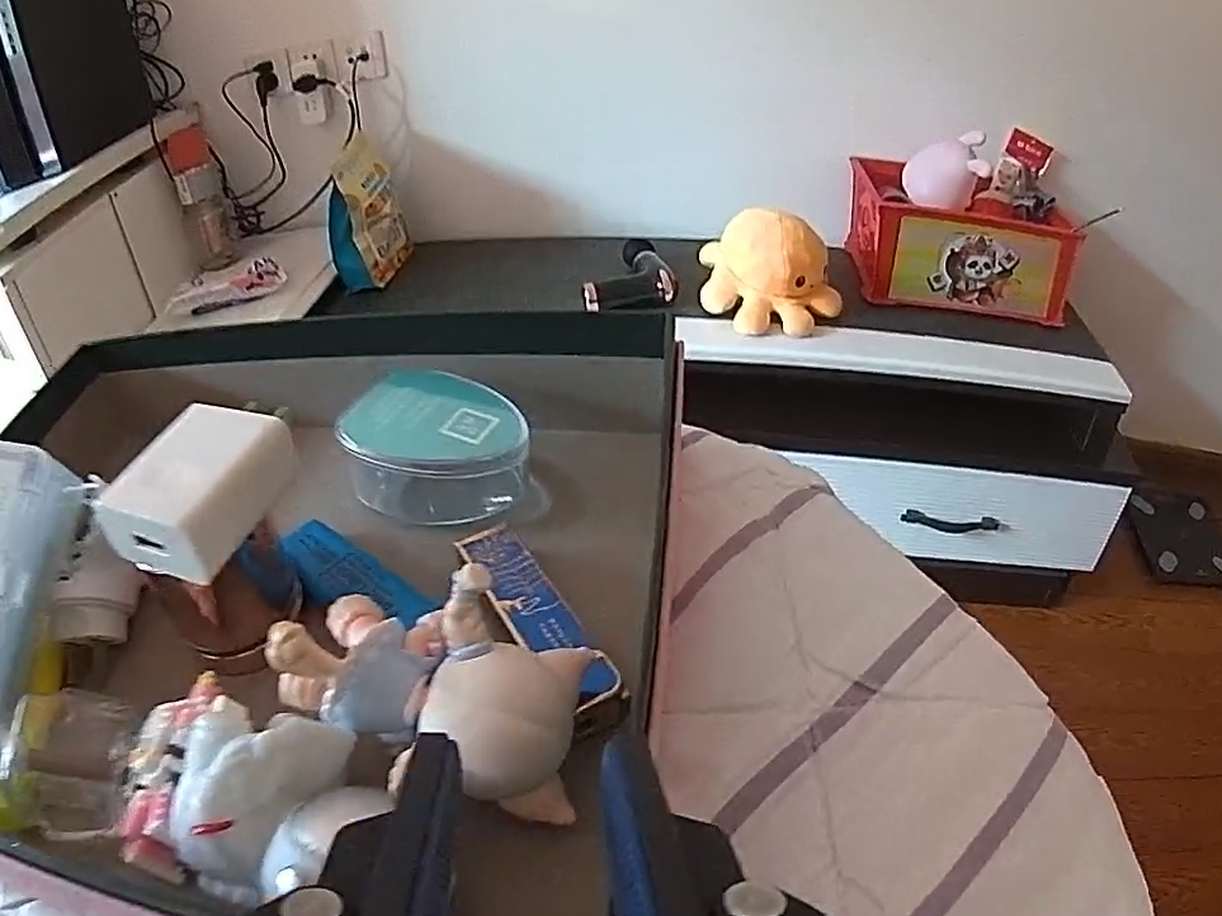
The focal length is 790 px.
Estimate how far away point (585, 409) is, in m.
0.306
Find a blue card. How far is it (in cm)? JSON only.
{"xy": [541, 612], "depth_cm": 23.1}
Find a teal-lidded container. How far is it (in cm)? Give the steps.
Location: (433, 447)
Edge pixels: (342, 446), (530, 453)
Span in the image = √((530 - 342)² + (453 - 446)²) = 188 px
Real span ≈ 6.6 cm
Distance from the camera = focal length × real span / span in the image = 790 × 6.6 / 188 = 27.7 cm
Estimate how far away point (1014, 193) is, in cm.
89.5
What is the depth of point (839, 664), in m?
0.223
